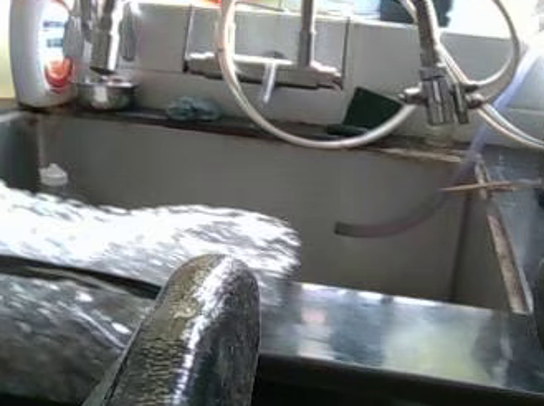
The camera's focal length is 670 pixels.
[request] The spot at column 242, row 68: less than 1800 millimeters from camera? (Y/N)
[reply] Y
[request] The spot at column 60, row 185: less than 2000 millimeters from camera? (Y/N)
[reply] Y
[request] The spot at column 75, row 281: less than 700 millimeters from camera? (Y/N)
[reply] Y
